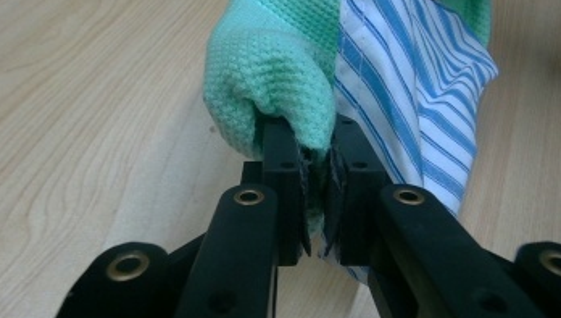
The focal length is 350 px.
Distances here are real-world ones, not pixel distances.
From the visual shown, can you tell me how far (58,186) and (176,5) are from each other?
137 mm

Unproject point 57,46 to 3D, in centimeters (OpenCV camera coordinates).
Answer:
(-13.3, -6.8, 20.7)

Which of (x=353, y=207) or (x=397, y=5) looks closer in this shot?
(x=353, y=207)

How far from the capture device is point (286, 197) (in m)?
0.082

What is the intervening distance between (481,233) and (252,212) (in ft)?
0.490

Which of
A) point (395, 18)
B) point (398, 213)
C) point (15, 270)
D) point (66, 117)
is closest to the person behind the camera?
point (398, 213)

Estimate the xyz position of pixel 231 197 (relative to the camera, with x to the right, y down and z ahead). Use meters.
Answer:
(-0.010, 0.008, 0.075)

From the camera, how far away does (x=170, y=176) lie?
174mm

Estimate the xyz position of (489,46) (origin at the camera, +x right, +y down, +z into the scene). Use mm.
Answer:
(144, -78, 237)

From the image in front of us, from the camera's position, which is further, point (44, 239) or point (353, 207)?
point (44, 239)

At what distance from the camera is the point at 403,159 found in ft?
0.351

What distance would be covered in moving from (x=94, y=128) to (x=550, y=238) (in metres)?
0.240

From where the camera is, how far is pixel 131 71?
7.98 inches

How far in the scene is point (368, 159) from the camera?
0.083 meters

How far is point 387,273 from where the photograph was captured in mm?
77

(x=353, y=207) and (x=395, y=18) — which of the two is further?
(x=395, y=18)

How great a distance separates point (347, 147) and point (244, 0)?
0.235 feet

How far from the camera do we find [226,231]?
65 mm

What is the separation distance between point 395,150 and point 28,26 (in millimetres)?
232

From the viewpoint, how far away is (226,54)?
0.323 ft

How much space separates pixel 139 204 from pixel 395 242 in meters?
0.134

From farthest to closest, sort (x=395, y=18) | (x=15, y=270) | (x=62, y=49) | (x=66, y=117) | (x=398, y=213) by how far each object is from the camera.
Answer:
(x=62, y=49), (x=66, y=117), (x=15, y=270), (x=395, y=18), (x=398, y=213)

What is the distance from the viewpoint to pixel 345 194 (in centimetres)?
8.0
